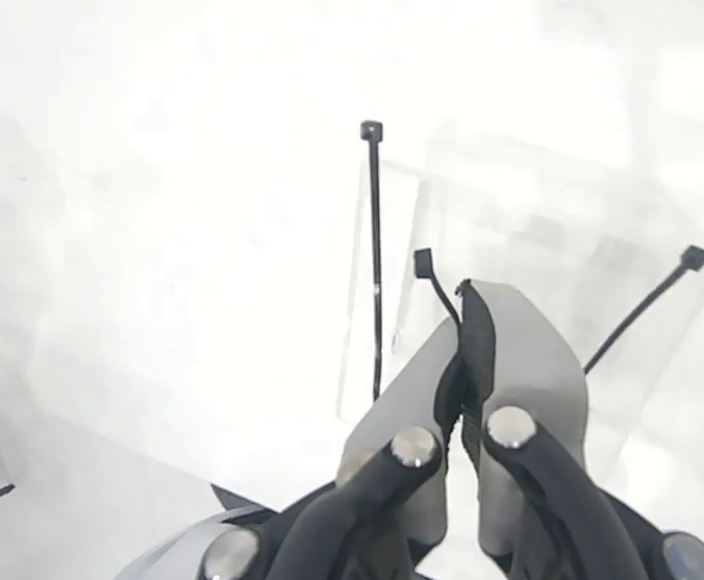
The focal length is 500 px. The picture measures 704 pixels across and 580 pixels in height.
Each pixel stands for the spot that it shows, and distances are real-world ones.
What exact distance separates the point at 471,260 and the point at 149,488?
2.12 m

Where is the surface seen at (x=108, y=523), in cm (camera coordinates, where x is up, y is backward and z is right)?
(-100.9, -223.7, -99.2)

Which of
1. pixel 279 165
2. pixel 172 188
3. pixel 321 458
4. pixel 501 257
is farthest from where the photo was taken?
pixel 321 458

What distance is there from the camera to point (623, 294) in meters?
0.14

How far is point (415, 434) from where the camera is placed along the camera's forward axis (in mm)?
82

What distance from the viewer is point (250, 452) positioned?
0.27 metres

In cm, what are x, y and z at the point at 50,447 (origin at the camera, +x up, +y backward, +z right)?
(-62.1, -209.9, -111.1)

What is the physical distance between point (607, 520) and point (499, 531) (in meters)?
0.03

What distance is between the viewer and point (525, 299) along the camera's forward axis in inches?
4.18

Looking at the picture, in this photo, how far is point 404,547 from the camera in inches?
3.17

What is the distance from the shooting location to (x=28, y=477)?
2302 millimetres

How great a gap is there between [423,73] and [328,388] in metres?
0.14

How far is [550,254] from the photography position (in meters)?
0.15

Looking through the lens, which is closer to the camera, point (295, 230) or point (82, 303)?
point (295, 230)

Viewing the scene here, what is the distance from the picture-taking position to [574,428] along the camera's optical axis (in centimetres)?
8.4

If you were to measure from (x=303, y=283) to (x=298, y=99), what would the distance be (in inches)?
2.75

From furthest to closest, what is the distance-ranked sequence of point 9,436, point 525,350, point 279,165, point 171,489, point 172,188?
point 9,436, point 171,489, point 172,188, point 279,165, point 525,350

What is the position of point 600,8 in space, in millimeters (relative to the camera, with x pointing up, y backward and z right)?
(75, -117, 66)

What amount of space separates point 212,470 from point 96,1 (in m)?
0.23

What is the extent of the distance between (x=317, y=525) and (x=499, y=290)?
6.7 cm

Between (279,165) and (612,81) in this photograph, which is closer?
(612,81)

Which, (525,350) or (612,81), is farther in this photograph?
(612,81)

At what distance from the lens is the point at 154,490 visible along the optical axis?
1969 mm
